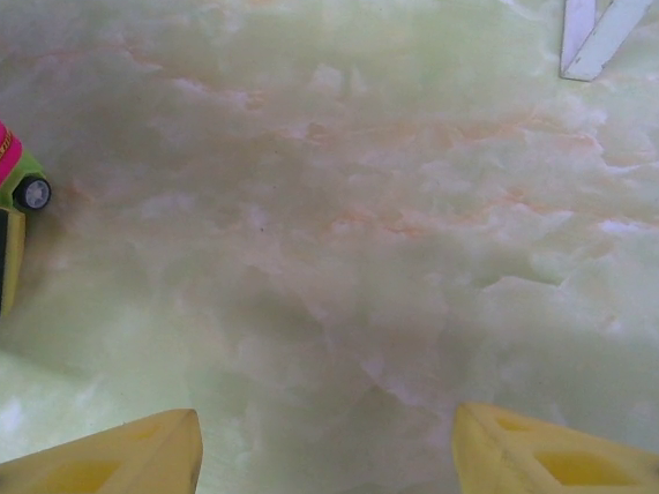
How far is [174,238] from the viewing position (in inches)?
6.62

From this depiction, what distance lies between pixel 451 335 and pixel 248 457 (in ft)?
0.257

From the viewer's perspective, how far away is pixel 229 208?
0.171 meters

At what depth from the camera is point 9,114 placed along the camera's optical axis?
0.189 m

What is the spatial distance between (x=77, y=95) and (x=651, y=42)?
24.3cm

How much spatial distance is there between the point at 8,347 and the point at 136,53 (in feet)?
0.433

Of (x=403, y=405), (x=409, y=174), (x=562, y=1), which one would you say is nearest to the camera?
(x=403, y=405)

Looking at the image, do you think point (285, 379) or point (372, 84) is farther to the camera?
point (372, 84)

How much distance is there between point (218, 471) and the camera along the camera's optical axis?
0.467ft

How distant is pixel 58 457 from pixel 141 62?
0.173 meters

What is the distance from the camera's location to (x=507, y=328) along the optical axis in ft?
0.504

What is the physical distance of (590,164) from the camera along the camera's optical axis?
0.172m

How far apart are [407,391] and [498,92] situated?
0.123m

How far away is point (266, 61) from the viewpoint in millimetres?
192

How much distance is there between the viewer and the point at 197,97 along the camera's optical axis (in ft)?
0.616

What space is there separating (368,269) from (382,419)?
51 mm

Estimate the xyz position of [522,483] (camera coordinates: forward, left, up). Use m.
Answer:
(0.066, -0.028, -0.035)

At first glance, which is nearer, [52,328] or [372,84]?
[52,328]

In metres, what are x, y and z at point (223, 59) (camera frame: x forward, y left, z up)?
(0.194, 0.046, 0.081)

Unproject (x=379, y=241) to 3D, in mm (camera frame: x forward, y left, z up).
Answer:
(165, -18, 2)

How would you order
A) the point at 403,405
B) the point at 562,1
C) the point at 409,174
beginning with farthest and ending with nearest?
the point at 562,1 > the point at 409,174 > the point at 403,405

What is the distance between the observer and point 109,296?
16.2 centimetres

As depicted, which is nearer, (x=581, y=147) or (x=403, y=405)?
(x=403, y=405)
